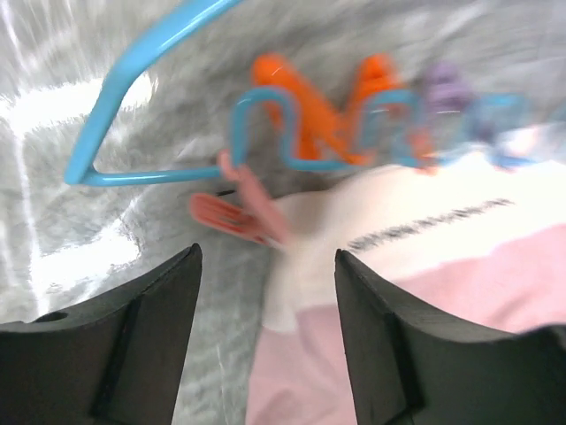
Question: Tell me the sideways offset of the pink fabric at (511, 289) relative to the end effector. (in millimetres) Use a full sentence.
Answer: Taken left-right from the claw, the pink fabric at (511, 289) is located 184 mm right.

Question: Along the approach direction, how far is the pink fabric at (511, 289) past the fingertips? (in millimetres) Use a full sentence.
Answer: Only counting the approach direction, the pink fabric at (511, 289) is forward of the fingertip plane by 46 mm.

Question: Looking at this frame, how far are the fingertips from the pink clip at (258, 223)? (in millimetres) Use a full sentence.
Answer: Measured at the fingertips, my distance to the pink clip at (258, 223) is 31 mm.

